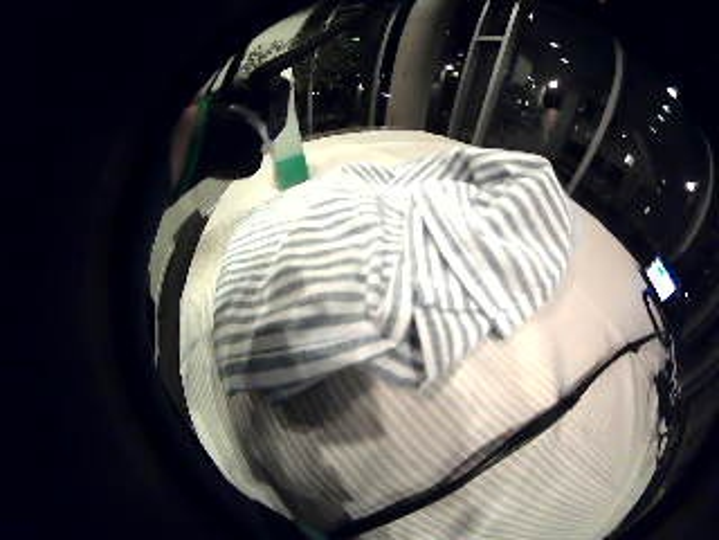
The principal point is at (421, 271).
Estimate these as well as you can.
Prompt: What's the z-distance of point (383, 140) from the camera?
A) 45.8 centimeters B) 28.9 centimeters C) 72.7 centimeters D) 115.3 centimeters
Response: A) 45.8 centimeters

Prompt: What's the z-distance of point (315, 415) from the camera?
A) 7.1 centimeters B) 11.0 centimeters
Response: A) 7.1 centimeters

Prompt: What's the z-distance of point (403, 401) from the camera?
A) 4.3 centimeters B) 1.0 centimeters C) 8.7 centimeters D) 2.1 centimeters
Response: C) 8.7 centimeters

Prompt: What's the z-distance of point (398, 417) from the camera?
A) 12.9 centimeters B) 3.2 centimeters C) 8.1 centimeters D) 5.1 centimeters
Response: C) 8.1 centimeters

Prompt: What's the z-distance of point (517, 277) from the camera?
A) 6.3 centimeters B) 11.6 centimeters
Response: B) 11.6 centimeters

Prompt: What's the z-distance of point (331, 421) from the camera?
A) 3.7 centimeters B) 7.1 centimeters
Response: B) 7.1 centimeters

